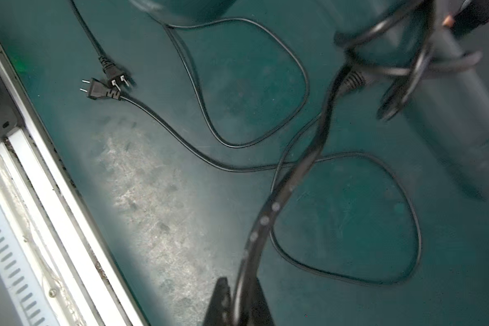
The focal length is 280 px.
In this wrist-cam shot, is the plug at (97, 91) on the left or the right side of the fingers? Left.
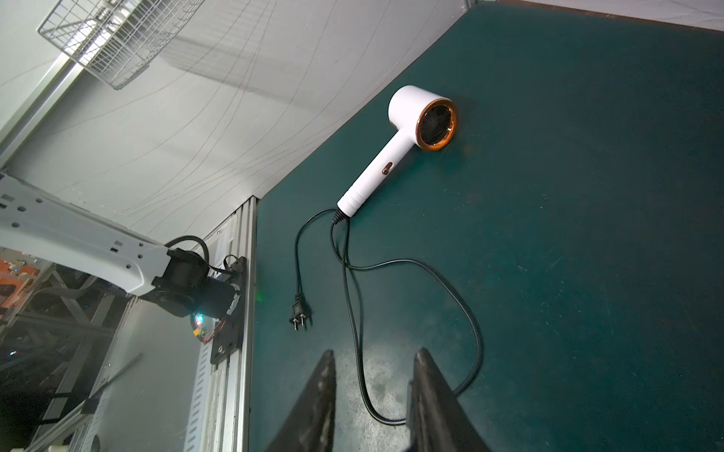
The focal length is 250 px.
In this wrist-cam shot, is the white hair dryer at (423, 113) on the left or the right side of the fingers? Right.
